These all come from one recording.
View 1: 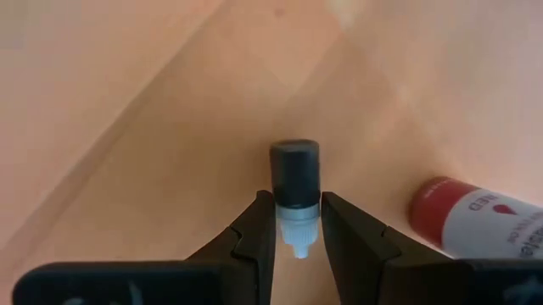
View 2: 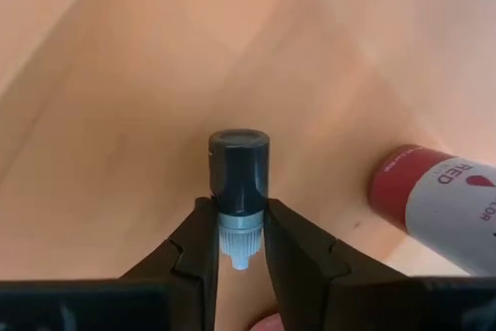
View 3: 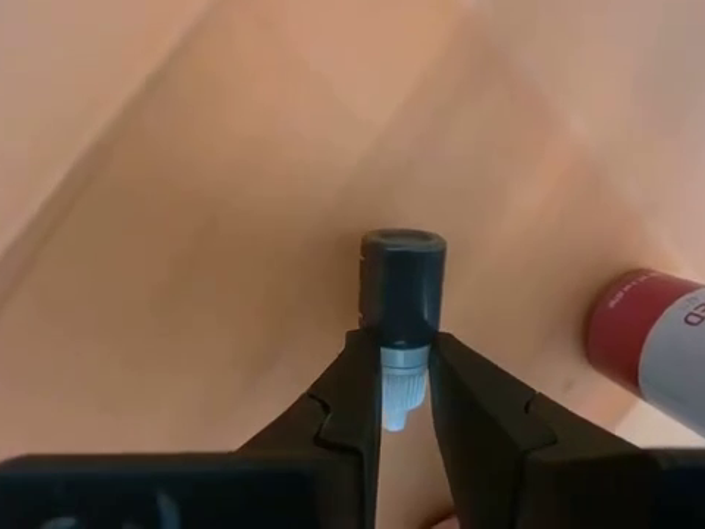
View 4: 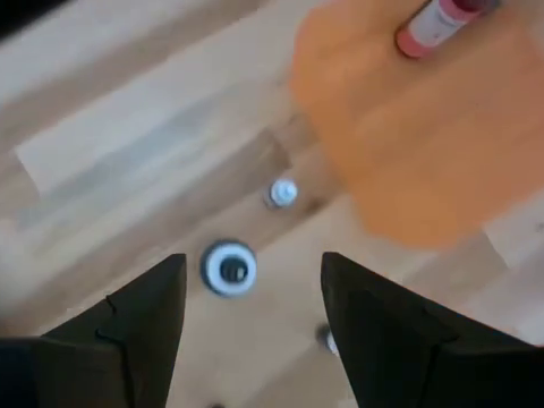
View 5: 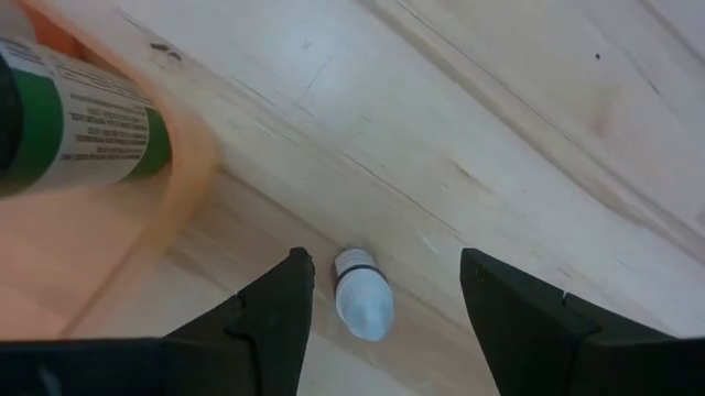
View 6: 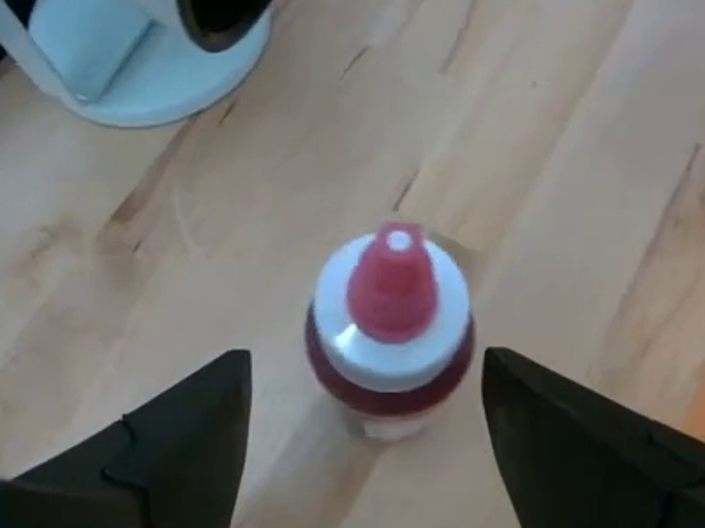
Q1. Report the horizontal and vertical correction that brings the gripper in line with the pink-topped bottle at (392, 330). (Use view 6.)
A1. 0.3 centimetres right, 1.2 centimetres up.

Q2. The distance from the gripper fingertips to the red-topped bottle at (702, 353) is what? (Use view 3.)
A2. 6.4 centimetres.

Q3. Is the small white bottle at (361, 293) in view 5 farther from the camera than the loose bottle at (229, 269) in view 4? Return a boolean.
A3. False

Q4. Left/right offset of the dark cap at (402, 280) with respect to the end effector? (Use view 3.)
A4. 0.2 centimetres left.

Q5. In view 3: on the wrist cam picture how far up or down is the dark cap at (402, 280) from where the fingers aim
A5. 2.1 centimetres up.

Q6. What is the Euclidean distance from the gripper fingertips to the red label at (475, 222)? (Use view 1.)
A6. 6.7 centimetres.

